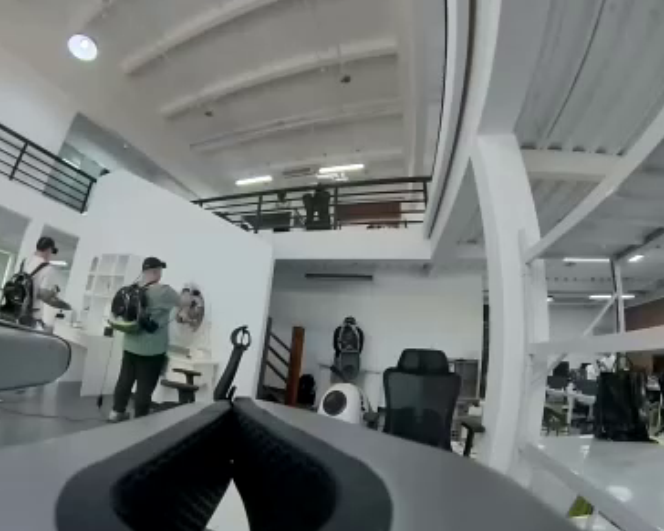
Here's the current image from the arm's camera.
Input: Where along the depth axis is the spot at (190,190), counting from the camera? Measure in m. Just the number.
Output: 6.53
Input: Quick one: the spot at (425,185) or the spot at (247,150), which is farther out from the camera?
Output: spot at (247,150)
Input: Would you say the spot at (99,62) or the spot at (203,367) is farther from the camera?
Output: spot at (99,62)
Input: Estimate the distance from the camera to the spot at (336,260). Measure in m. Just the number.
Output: 4.05
